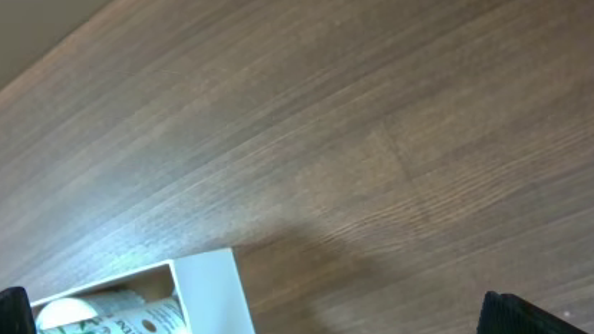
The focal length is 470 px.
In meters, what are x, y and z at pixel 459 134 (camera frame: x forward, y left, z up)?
(0.395, -0.135, 0.028)

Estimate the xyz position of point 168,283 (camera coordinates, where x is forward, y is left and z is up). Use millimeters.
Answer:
(467, 130, -116)

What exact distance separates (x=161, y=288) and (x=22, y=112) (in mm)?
292

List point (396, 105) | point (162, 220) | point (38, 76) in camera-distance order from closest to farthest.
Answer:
point (396, 105) < point (162, 220) < point (38, 76)

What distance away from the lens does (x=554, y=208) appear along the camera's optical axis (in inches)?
14.56

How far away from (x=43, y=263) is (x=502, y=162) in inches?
19.39

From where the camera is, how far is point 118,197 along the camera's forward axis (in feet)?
1.636

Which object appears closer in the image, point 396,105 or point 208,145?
point 396,105

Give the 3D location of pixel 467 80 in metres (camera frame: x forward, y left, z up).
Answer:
(0.396, -0.142, 0.073)

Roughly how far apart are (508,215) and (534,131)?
0.070m

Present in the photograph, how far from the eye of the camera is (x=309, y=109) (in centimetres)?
43.7

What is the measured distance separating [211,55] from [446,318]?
0.329 meters

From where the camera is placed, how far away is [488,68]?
0.391 metres

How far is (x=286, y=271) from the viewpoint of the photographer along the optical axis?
0.433 meters

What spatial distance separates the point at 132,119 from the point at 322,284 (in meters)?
0.268

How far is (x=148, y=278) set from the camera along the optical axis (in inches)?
18.70

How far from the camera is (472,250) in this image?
1.266 ft

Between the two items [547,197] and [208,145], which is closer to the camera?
[547,197]

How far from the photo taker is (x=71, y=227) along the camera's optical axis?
51.6 centimetres

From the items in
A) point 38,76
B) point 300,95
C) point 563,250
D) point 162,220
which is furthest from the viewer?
point 38,76

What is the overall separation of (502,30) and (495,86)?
0.048 m

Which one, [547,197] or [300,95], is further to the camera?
[300,95]

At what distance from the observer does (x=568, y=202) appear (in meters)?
0.367
